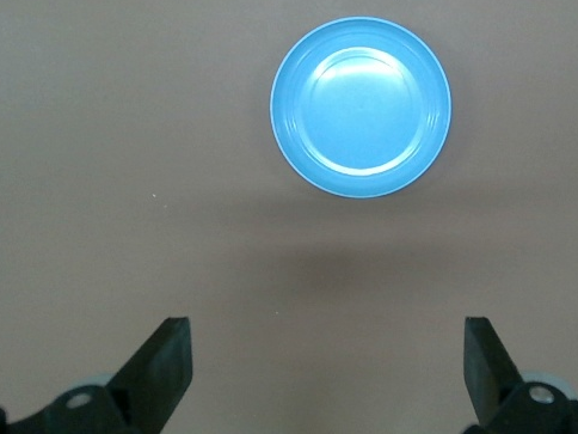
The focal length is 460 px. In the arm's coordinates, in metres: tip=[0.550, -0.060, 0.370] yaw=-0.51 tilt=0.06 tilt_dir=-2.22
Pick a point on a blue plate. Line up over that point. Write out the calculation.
Blue plate: pixel (361, 92)
Going straight down, the gripper lands at: (352, 160)
Error right in the picture ≈ 0.011 m
Error up in the picture ≈ 0.076 m
Picture right, in the arm's axes = (cos(yaw), sin(yaw)) = (cos(-0.51), sin(-0.51)) = (0.873, -0.488)
Picture up, in the arm's axes = (-sin(yaw), cos(yaw)) = (0.488, 0.873)
Move = error right * picture right + error up * picture up = 0.011 * (0.873, -0.488) + 0.076 * (0.488, 0.873) = (0.047, 0.061) m
New position = tip + move = (0.550, -0.060) + (0.047, 0.061) = (0.597, 0.001) m
Length of the move = sqrt(0.047^2 + 0.061^2) = 0.077 m
Lined up to begin with (within 0.02 m)? 0.077 >= 0.02, so no
